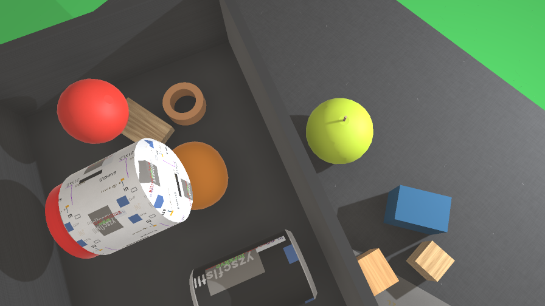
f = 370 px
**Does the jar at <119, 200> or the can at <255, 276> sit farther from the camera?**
It would be the can.

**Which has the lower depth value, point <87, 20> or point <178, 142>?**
Point <87, 20> is in front.

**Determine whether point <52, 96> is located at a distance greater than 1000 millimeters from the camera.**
no

